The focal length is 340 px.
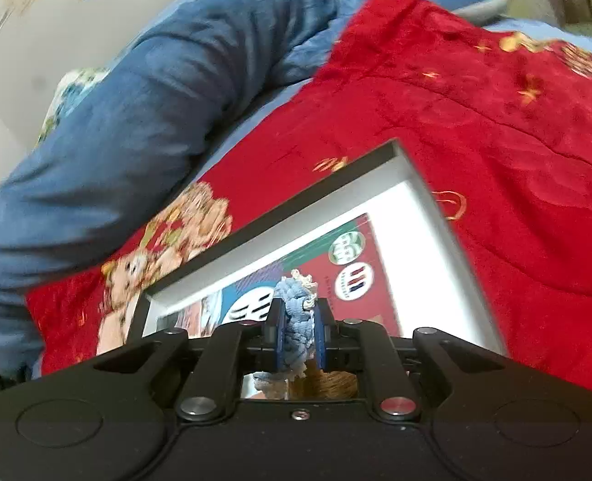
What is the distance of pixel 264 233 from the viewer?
0.312m

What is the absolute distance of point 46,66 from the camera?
93.1cm

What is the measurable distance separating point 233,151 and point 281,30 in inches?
11.77

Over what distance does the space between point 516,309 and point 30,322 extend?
0.858m

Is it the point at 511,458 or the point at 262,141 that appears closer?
the point at 511,458

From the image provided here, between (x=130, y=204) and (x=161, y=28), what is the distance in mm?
358

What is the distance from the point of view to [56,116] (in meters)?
0.791

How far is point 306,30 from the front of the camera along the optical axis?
63.6 cm

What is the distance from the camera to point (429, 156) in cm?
27.7

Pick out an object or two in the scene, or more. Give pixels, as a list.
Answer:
- box (430,220)

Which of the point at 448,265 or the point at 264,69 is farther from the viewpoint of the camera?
the point at 264,69

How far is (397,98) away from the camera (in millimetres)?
361

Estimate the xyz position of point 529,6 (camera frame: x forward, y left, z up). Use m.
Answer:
(0.842, -0.906, 0.889)

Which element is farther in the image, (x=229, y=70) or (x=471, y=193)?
(x=229, y=70)

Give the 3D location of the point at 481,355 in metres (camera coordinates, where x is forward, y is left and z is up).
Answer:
(0.072, -0.046, -0.029)

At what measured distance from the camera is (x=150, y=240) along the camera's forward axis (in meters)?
0.562

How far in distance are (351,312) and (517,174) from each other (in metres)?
0.153

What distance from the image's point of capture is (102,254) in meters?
0.639
